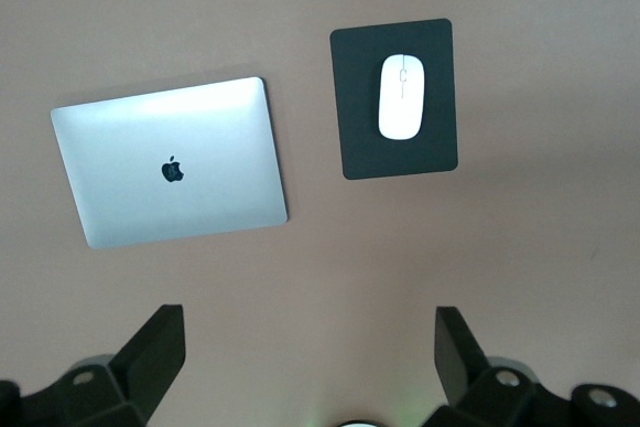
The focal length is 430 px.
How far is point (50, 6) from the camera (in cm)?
57.3
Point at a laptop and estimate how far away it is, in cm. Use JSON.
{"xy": [170, 164], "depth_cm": 60.9}
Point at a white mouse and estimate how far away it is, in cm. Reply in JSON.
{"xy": [402, 84], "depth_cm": 56.3}
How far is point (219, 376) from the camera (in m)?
0.692
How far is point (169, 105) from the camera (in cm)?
59.2
